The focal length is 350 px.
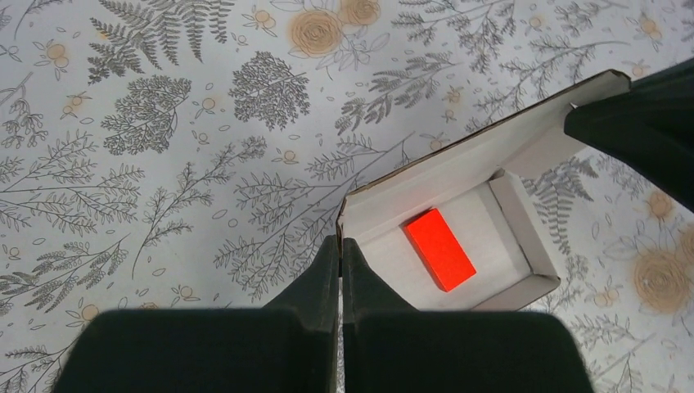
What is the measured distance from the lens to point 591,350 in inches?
9.52

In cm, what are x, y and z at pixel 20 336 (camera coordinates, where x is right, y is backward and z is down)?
(-21.5, -22.8, 8.9)

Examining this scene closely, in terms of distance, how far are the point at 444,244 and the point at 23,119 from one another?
312 mm

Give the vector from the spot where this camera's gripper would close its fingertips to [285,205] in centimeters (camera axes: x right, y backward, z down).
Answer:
(-4.3, -10.0, -1.5)

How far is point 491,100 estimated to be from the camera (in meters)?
0.268

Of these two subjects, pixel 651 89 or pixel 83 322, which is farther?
pixel 83 322

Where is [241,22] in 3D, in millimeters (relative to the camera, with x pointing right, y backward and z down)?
(-83, -271, -138)

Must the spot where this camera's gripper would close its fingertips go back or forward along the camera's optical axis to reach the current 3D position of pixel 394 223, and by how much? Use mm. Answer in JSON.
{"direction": "forward", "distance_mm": 86}

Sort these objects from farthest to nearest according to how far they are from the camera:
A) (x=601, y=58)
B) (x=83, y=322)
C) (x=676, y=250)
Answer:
(x=601, y=58) → (x=676, y=250) → (x=83, y=322)

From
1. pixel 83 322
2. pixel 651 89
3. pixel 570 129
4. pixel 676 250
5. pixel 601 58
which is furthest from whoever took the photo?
pixel 601 58

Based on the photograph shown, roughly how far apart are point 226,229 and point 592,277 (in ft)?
0.863

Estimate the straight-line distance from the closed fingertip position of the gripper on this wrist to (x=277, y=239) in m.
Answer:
0.107

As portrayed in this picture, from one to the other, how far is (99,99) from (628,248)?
1.322ft

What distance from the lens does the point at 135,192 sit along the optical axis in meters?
0.246

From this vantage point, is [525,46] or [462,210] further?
[525,46]

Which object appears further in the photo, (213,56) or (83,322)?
(213,56)

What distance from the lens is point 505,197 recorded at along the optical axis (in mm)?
248

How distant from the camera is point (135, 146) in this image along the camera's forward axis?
252mm

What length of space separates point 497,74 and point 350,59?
4.51 inches

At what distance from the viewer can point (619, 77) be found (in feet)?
0.429

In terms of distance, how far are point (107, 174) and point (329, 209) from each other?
160 mm

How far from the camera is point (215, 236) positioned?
0.244 m

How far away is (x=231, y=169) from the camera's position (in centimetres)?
25.2

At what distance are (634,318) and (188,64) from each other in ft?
1.225

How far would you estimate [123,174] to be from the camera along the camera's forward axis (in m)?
0.248

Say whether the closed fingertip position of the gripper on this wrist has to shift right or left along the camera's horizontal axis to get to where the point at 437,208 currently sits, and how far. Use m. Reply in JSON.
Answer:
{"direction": "right", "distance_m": 0.065}

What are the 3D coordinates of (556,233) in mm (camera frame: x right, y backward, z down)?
(151, -254, 24)
